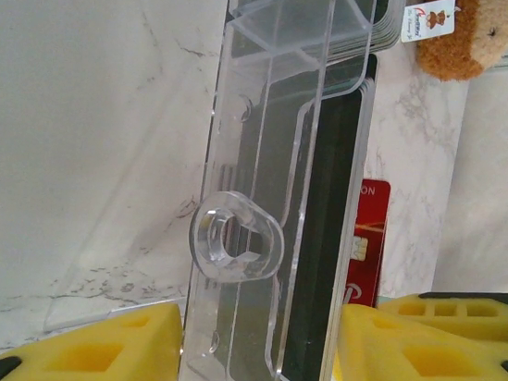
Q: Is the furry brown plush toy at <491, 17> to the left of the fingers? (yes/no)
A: No
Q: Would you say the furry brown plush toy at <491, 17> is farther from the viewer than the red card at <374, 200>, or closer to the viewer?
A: Farther
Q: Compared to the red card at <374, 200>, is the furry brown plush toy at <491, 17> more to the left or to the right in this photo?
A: Right
